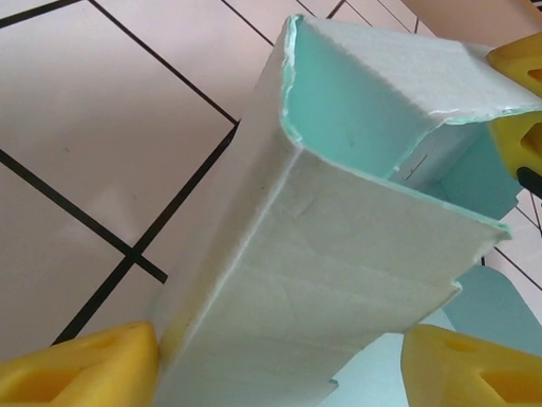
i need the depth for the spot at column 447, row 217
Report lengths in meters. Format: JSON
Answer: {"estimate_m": 0.06}
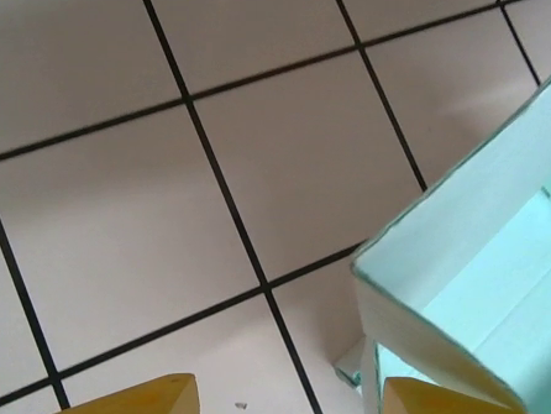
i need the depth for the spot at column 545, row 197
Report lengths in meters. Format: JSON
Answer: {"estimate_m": 0.26}
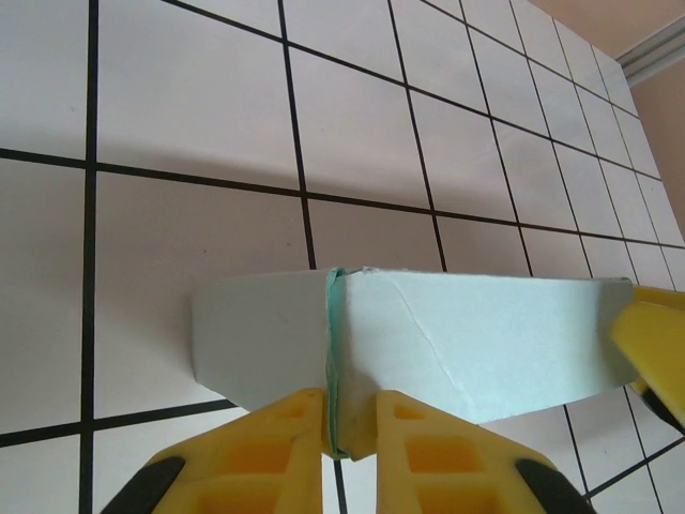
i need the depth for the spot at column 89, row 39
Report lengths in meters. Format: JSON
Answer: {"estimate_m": 0.19}
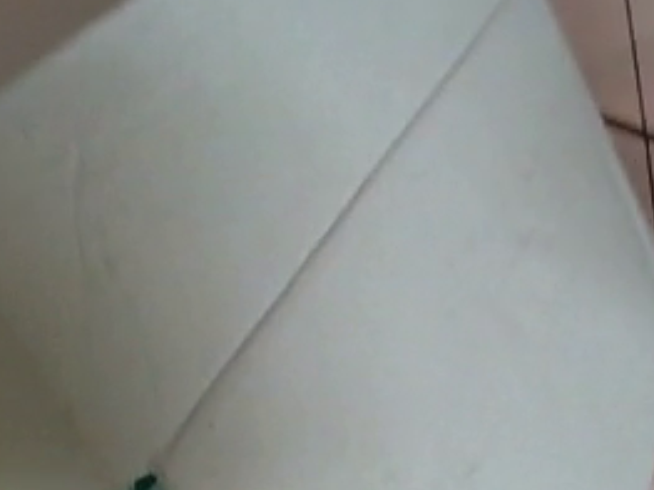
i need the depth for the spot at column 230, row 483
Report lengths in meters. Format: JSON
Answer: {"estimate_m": 0.11}
